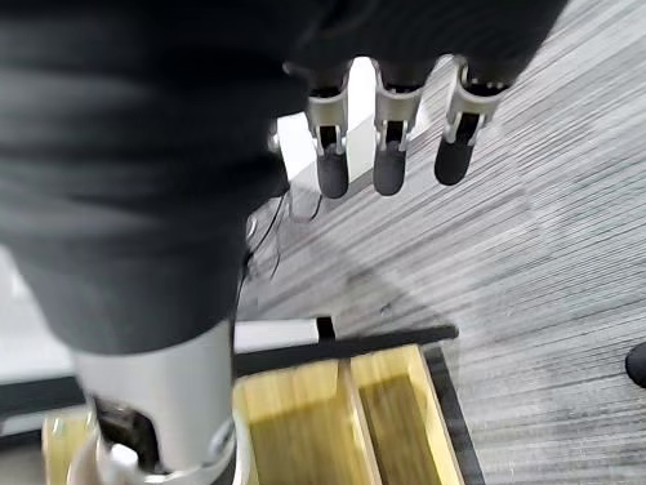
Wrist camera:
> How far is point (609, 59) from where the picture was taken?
That's 59.3 cm.
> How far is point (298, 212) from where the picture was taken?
That's 97.7 cm.
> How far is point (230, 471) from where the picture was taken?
That's 7.8 cm.
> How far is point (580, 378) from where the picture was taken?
That's 56.4 cm.
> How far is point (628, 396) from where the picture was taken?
That's 52.8 cm.
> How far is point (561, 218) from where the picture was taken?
That's 60.6 cm.
